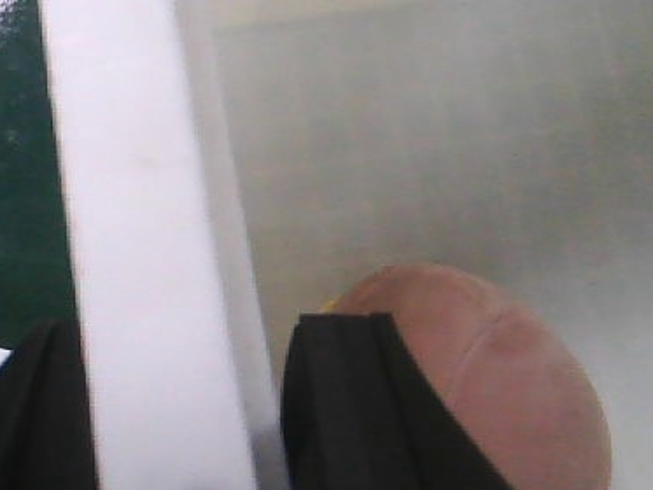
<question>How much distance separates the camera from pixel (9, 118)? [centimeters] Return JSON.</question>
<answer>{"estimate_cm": 35.1}</answer>
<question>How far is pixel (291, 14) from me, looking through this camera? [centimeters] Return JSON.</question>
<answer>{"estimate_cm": 32.1}</answer>
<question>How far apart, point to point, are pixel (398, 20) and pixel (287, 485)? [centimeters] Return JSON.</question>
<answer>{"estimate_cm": 27.6}</answer>
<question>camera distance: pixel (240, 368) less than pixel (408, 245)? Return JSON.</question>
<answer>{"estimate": true}</answer>
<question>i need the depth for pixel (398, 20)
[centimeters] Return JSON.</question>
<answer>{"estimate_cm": 33.9}</answer>
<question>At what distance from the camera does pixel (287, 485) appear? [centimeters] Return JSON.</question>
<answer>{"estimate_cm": 8.8}</answer>
